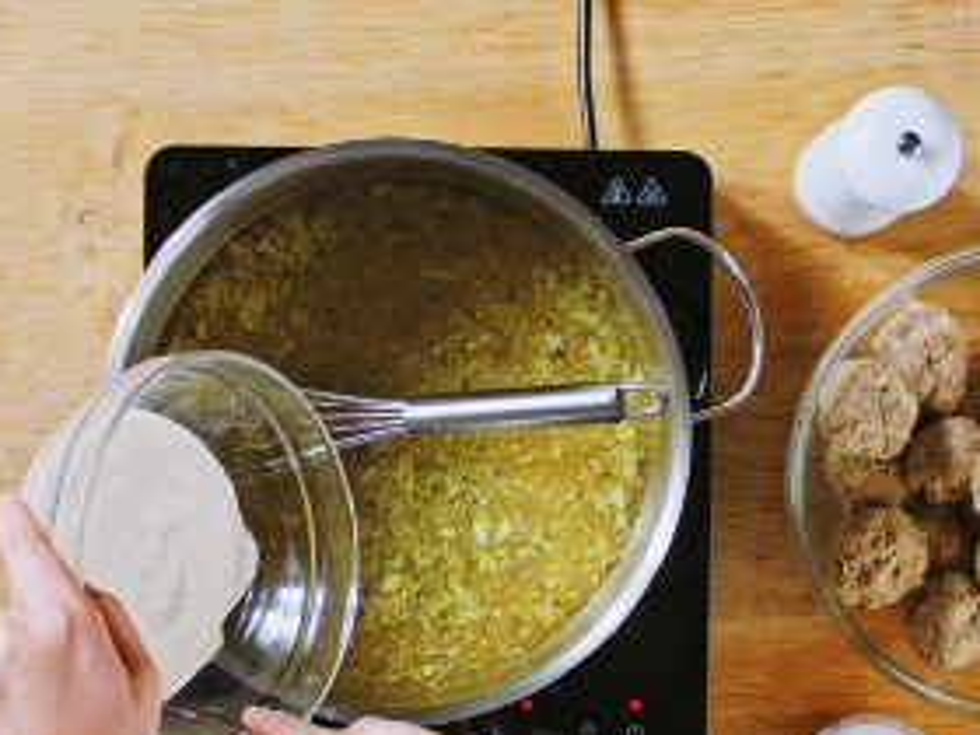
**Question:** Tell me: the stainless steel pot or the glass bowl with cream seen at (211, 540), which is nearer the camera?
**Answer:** the glass bowl with cream

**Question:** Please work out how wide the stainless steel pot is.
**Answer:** About 0.261 m, judging by the image.

